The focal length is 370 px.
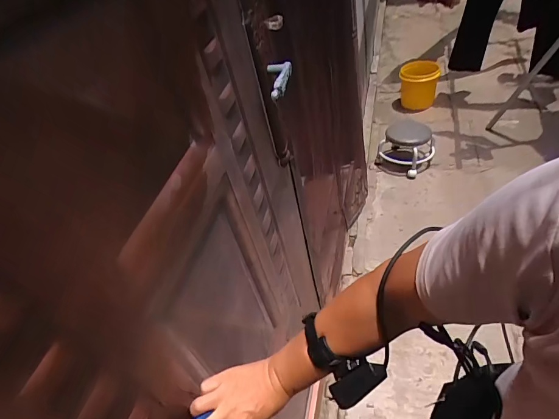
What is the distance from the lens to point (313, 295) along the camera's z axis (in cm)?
128.2

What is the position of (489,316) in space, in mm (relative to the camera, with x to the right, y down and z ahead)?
(163, 83, 284)

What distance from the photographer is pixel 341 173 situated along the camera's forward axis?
2304 millimetres

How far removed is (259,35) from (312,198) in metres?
1.13

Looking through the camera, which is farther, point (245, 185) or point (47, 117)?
point (245, 185)

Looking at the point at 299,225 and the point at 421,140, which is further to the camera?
the point at 421,140

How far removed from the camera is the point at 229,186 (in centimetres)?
59.9

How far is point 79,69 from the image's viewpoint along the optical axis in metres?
0.43

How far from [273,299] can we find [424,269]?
0.56 m

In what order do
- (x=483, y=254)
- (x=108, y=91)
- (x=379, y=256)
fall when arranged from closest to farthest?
(x=483, y=254) < (x=108, y=91) < (x=379, y=256)

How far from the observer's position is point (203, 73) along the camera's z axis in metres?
0.51

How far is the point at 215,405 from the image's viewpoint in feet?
1.56

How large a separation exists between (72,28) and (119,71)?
0.06 metres

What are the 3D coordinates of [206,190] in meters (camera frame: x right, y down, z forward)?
(-0.106, -0.027, 0.526)

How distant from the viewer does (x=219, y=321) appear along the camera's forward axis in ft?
1.98

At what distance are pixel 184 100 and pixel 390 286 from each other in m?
0.34

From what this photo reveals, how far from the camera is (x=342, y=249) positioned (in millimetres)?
1680

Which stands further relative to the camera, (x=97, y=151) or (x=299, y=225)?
(x=299, y=225)

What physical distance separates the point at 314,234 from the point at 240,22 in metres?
1.02

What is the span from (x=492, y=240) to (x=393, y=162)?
205.7cm

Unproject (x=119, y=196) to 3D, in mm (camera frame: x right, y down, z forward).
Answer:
(-233, -19, 530)

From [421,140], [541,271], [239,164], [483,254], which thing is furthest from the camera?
[421,140]

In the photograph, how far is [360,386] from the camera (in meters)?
0.45
